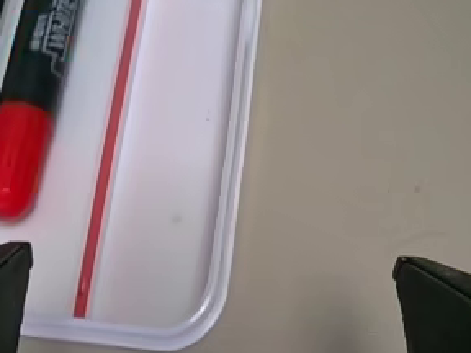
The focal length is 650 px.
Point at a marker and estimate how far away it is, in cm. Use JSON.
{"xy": [28, 102], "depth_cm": 18.6}
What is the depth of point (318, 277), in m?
0.176
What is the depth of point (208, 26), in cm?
20.4
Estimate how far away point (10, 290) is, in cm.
11.2
